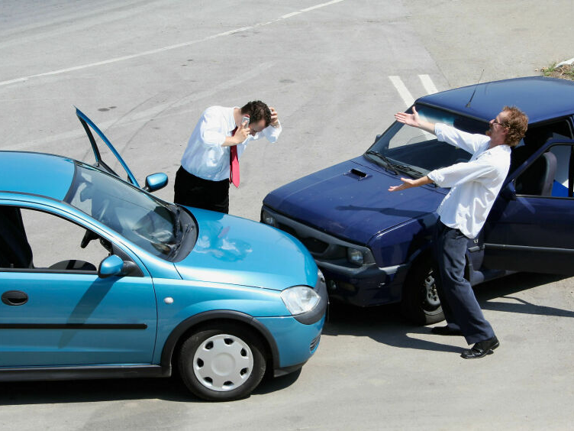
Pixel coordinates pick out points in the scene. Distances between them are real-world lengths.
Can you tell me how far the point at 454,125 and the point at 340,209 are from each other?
5.92ft

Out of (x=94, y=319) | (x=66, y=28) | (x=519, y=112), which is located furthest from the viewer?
(x=66, y=28)

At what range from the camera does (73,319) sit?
10.2 metres

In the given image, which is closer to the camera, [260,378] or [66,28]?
[260,378]

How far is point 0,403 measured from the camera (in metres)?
10.9

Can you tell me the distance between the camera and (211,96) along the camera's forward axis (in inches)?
1024

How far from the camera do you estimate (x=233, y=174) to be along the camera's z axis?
14.0 m

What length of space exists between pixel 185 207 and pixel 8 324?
10.5ft

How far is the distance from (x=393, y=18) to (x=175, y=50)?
7.70 metres

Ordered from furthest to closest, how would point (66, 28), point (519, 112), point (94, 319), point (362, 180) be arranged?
point (66, 28), point (362, 180), point (519, 112), point (94, 319)

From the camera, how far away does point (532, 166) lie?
531 inches

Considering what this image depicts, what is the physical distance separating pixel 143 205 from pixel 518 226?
10.8ft

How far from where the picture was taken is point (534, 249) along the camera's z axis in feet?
43.3

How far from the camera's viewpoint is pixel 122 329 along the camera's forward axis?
10353 millimetres

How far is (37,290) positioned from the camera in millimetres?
10103

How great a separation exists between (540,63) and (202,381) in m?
20.9

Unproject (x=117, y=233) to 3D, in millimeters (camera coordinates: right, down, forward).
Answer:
(-1163, 123, 10603)

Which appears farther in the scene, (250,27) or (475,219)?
(250,27)

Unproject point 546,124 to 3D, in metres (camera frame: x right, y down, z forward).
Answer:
(2.36, -0.83, 14.06)

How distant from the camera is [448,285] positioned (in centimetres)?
1241

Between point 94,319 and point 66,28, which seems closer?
point 94,319

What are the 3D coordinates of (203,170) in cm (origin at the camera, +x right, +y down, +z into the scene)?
(-76, -41, 1413)

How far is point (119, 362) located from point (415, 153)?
17.2ft
